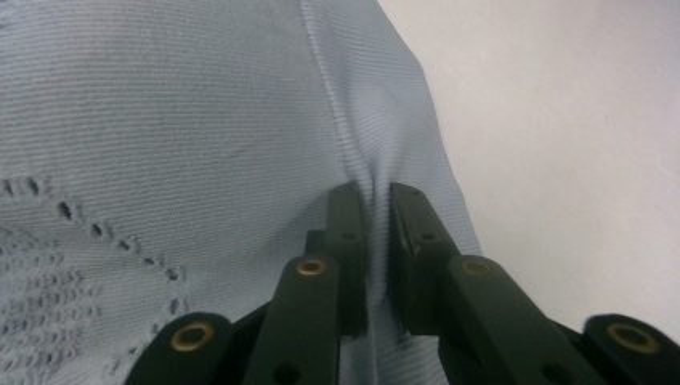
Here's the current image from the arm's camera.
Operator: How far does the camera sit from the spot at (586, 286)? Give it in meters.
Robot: Maybe 0.122 m.
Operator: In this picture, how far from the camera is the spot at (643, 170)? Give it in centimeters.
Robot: Estimated at 14.0 cm.
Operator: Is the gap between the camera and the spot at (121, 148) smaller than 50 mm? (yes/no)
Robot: No
